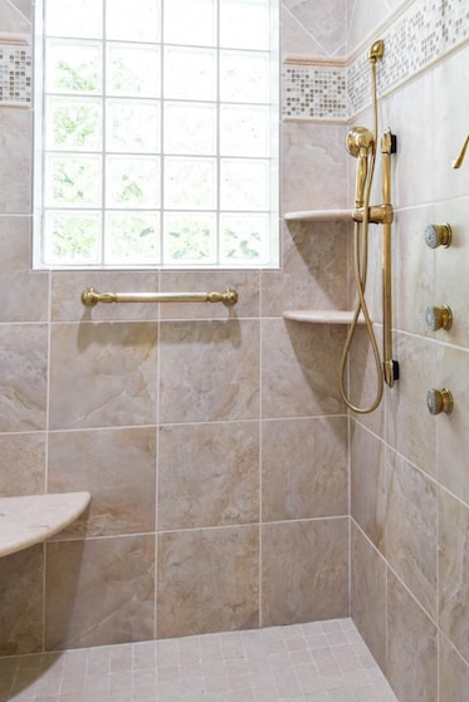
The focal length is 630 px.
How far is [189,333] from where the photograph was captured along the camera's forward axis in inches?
83.8

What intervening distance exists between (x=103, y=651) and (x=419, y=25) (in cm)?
212

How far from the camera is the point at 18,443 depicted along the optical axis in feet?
6.95

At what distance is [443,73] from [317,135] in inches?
30.0

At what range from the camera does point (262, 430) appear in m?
2.21

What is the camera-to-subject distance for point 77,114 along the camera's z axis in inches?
82.9

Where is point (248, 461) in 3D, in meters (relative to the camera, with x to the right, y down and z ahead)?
(0.05, 0.37, 2.22)

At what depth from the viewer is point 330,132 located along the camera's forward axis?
2.12 meters

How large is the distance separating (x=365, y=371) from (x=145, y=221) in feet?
2.99

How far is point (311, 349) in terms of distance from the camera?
2.20 m

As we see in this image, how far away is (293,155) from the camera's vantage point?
6.91 ft

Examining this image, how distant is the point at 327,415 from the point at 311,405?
71 mm

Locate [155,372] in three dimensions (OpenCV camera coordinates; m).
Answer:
(-0.26, 0.06, 2.14)

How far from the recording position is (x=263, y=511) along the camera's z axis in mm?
2253

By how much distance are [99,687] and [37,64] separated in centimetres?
192

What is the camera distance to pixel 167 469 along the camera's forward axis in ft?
7.18

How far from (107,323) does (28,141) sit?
64 centimetres

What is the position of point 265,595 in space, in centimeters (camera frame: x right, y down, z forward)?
(12, 82, 229)
